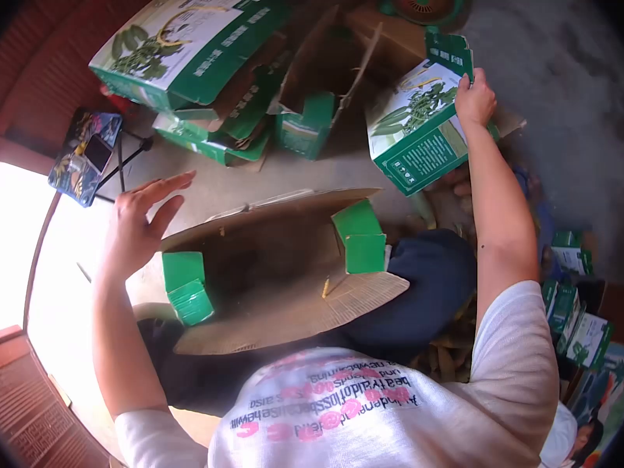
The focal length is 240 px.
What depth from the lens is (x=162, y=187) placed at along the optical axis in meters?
0.206

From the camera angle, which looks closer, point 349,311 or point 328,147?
point 349,311

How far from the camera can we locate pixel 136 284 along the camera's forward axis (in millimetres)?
623

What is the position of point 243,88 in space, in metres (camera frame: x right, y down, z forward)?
(-0.160, -0.340, 0.471)

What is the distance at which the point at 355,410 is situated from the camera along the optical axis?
193 millimetres

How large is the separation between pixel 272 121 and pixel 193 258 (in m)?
0.456

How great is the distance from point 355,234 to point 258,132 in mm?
405

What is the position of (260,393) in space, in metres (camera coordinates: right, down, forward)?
(-0.064, 0.198, 0.247)

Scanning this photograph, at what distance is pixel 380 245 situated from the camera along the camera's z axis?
38.9 centimetres

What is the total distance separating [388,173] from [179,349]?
493 mm

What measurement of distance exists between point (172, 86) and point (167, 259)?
0.974 ft

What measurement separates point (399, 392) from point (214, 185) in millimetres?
702

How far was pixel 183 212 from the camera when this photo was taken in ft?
2.236

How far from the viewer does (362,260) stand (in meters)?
0.382

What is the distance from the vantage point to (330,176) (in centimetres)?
77.1

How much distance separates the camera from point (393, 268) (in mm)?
383

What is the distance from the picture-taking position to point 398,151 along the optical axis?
1.421 ft

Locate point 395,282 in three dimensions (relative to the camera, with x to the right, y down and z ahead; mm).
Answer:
(121, 70, 328)

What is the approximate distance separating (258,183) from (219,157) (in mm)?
164

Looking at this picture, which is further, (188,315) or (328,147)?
(328,147)
